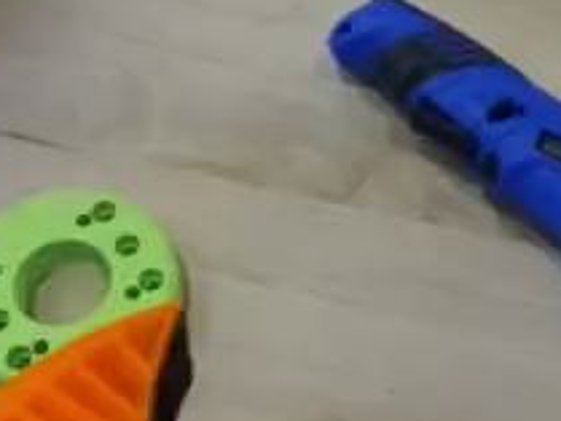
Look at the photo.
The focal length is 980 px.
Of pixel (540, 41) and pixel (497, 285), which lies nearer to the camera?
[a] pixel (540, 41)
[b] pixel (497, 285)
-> b
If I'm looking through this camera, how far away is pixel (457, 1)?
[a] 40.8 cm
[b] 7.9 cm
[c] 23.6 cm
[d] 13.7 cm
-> a
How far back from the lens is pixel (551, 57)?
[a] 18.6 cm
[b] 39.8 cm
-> b
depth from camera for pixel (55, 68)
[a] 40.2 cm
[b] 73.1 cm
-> a
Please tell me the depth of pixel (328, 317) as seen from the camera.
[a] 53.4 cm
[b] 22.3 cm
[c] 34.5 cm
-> c
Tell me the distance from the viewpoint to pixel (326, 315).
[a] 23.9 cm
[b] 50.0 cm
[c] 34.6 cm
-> c
